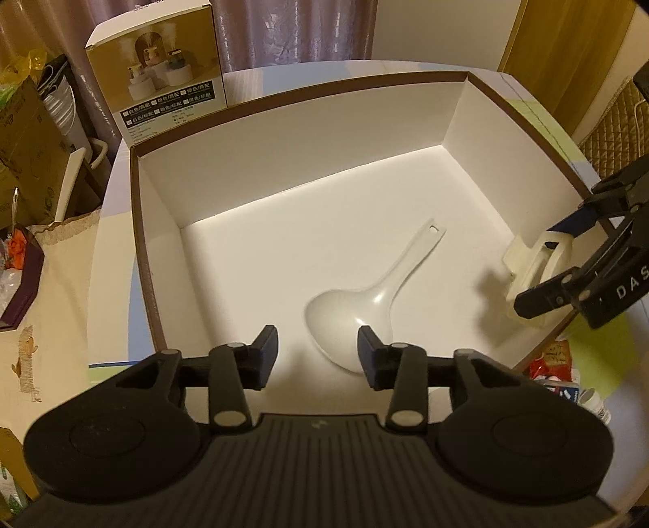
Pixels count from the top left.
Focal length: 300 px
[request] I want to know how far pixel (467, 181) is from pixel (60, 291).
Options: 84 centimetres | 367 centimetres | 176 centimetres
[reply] 84 centimetres
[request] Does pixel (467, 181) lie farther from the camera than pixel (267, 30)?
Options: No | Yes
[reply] No
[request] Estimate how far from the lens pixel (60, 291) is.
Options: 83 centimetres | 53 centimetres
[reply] 53 centimetres
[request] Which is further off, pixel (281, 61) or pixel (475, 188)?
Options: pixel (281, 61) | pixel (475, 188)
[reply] pixel (281, 61)
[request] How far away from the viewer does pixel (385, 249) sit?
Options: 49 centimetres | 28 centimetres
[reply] 28 centimetres
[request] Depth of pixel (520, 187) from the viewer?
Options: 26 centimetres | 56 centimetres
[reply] 26 centimetres
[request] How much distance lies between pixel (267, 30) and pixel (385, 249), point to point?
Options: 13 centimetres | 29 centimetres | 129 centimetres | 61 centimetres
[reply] 129 centimetres
